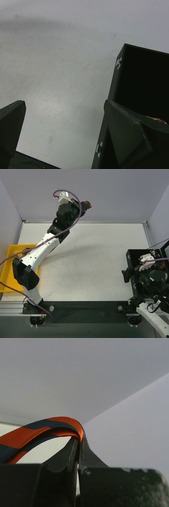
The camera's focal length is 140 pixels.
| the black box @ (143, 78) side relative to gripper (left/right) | right |
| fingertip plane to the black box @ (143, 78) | 166 mm |
